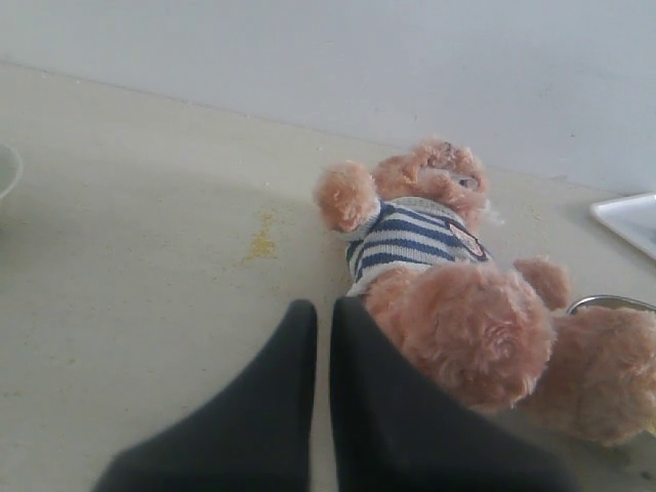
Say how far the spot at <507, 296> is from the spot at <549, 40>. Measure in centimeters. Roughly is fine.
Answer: 47 centimetres
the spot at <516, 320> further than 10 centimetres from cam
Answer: yes
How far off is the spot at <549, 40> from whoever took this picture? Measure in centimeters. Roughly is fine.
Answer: 59 centimetres
